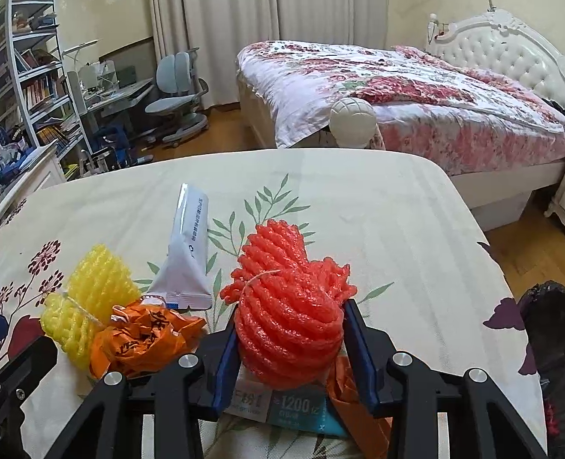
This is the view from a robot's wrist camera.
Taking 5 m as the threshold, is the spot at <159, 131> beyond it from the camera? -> no
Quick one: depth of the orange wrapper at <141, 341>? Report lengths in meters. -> 0.104 m
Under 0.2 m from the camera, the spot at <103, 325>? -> yes
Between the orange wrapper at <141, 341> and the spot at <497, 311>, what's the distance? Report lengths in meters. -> 0.216 m
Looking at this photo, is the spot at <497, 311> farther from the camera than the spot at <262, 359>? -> yes
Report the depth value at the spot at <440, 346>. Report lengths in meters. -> 0.119 m
